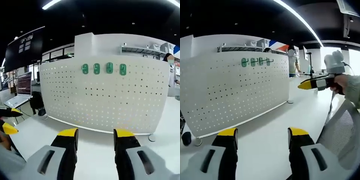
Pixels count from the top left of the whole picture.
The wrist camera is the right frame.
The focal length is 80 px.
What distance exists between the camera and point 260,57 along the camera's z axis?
40.0 centimetres

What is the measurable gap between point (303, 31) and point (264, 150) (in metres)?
4.37

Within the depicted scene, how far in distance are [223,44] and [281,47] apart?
11.266 feet

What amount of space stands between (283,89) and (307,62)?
5.09 m

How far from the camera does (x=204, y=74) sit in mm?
229

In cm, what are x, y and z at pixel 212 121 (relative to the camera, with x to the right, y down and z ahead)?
(-26.1, 14.9, 27.5)

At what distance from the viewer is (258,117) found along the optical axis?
448 millimetres

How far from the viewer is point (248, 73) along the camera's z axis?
14.65 inches

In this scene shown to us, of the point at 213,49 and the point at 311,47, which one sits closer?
the point at 213,49

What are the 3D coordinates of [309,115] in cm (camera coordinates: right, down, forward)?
(25.0, 15.7, 42.9)

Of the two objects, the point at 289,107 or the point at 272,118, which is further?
the point at 289,107

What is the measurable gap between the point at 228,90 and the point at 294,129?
1.026 feet

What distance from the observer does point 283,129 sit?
0.34 m

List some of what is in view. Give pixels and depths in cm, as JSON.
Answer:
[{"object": "white tabletop", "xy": [264, 123], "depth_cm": 39.6}, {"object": "white pegboard plate", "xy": [227, 93], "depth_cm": 31.4}]

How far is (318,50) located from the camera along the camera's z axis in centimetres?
420.5

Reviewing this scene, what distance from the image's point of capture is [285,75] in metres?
0.58

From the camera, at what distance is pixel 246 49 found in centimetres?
257.1

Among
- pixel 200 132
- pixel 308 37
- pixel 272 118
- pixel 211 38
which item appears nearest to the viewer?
pixel 200 132
